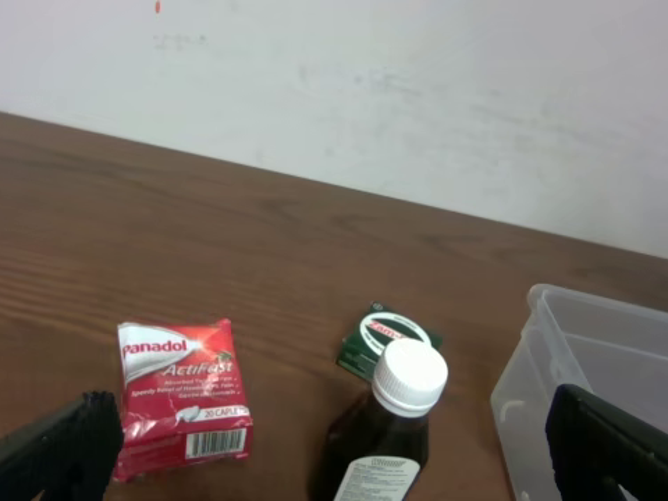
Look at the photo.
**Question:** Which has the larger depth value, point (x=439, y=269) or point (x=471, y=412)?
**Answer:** Point (x=439, y=269).

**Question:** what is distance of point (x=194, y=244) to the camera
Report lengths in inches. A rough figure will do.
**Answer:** 17 inches.

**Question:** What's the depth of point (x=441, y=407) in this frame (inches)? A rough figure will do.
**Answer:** 13 inches.

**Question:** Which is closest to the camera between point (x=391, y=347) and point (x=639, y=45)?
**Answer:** Point (x=391, y=347).

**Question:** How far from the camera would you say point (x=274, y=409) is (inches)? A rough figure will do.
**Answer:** 12 inches.

